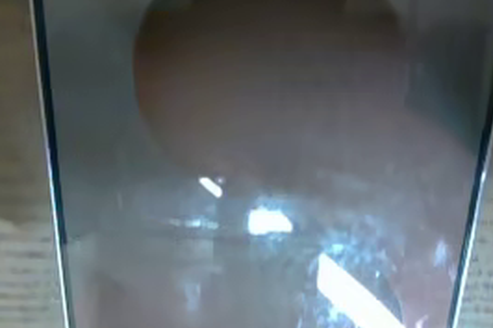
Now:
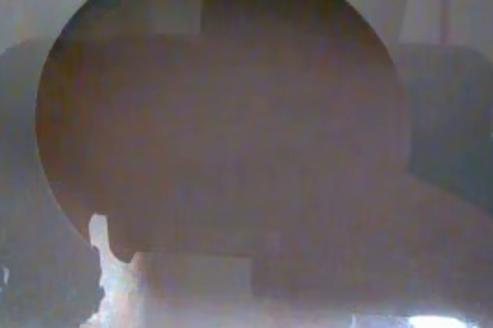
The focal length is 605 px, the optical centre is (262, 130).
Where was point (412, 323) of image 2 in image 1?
[396, 227]
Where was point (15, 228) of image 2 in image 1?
[101, 139]
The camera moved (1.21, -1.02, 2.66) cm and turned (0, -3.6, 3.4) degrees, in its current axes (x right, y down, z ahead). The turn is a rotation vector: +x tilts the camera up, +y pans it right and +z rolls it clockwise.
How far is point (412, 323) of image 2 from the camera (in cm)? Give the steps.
Match in image 1: (396, 227)
Lens distortion: small
With the camera's turn undone = (396, 227) rotated by (0, 3.6, -3.4) degrees = (442, 219)
Parallax in y = 219 - 323 = -104 px
Pixels from centre = 219 - 130 = 89 px
Depth = (focal length * move down - pixels from centre * move ahead) / parallax = (605 * (-1.02) - 89 * 2.66) / (-104) = (-617.1 - 236.74) / (-104) = -853.84 / (-104) = 8.2 cm
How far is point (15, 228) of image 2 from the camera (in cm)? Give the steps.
Match in image 1: (101, 139)
Lens distortion: small
With the camera's turn undone = (101, 139) rotated by (0, 3.6, -3.4) degrees = (142, 147)
Parallax in x = 142 - 15 = 127 px
Pixels from centre = 142 - 262 = -120 px
Depth = (focal length * move right - pixels from centre * move ahead) / parallax = (605 * 1.21 - (-120) * 2.66) / 127 = (732.05 - (-319.2)) / 127 = 1051.25 / 127 = 8.3 cm
